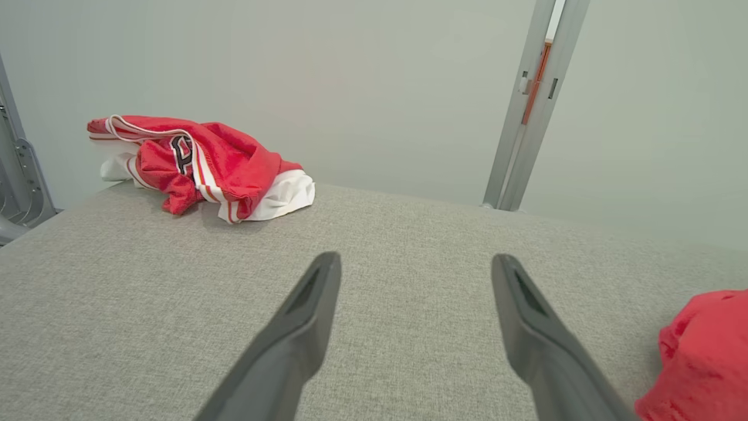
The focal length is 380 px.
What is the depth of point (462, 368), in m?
0.241
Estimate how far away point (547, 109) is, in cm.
68.3
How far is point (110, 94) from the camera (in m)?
0.705
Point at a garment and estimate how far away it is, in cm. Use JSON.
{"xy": [197, 161], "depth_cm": 34.1}
